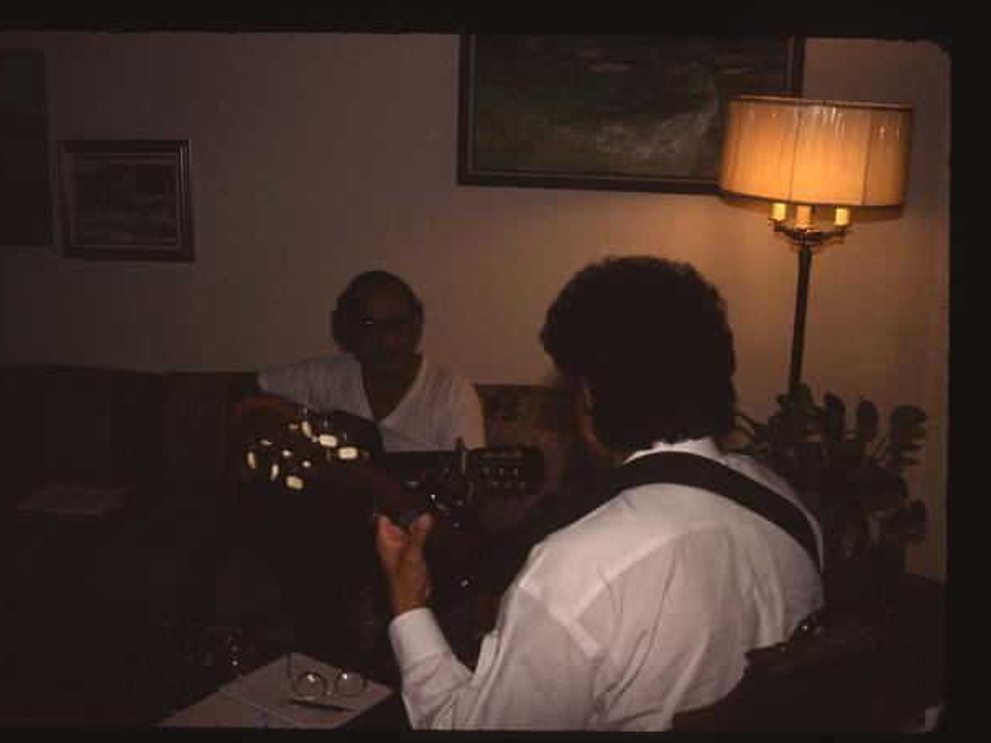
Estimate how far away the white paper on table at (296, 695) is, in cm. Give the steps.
Endpoints: (221, 691), (393, 693)
Actual span ~ 28.1 cm
Span in the image = sqrt((393 - 221)**2 + (693 - 691)**2) = 172 px
Focal length ~ 940 px
Distance = focal length * actual span / span in the image = 940 * 28.1 / 172 = 153.6 cm
